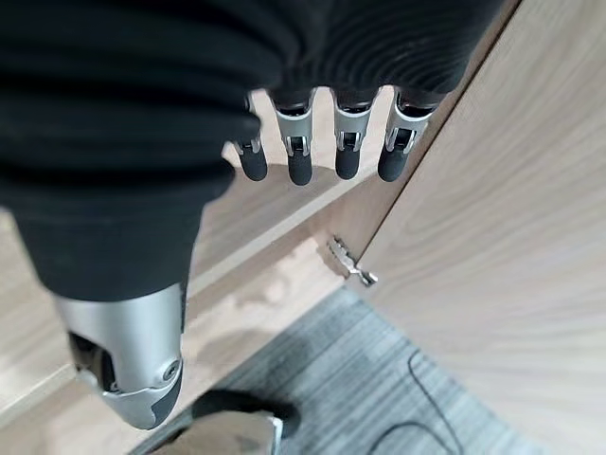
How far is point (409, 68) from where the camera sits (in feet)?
0.23

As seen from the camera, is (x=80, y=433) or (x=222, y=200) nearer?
(x=222, y=200)

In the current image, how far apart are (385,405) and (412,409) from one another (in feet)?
0.17

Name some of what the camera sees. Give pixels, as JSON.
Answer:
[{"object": "metal hinge", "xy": [353, 265]}, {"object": "open wooden cabinet door", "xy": [502, 246]}]

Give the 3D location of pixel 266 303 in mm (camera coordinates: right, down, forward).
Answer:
(-40, 110, 525)

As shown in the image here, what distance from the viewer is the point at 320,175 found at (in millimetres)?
191

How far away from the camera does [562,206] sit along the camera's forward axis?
19.6 cm

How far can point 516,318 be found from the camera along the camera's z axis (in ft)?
1.00

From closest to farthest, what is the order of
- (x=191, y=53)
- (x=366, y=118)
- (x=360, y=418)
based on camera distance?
(x=191, y=53) < (x=366, y=118) < (x=360, y=418)

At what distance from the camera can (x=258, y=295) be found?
0.53m

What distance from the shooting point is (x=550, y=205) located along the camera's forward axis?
0.20 meters

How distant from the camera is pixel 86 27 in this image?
3.7 cm

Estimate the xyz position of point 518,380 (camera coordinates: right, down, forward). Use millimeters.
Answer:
(299, 182, 389)

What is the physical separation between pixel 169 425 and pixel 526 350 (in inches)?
20.95

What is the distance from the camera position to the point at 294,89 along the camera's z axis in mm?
73

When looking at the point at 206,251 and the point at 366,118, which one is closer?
the point at 366,118

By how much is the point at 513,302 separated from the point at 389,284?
168 millimetres

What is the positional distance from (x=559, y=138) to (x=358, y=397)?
1.731ft
